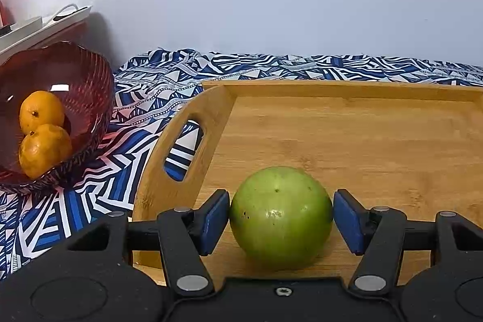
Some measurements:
### Determine if the wooden tray seen at (421, 150) sits right or left of the speckled green fruit seen at (281, 211) in the picture.
right

### Which way across the photo must the red bowl seen at (77, 75) be dragged so that it reaches the speckled green fruit seen at (281, 211)? Answer right or left.
right

### To reach the red bowl seen at (77, 75) in this image, which way should the wooden tray seen at (421, 150) go vertically?
up

### If the speckled green fruit seen at (281, 211) is the reference, is the red bowl seen at (77, 75) closer to the camera or farther away?
farther

### Given a maximum jaw aperture of 1 inch, is the speckled green fruit seen at (281, 211) too wide to be grasped between the jaws? (yes/no)
yes

### For the wooden tray seen at (421, 150) to reach the speckled green fruit seen at (281, 211), which vertical direction in the image does it need to move?
down

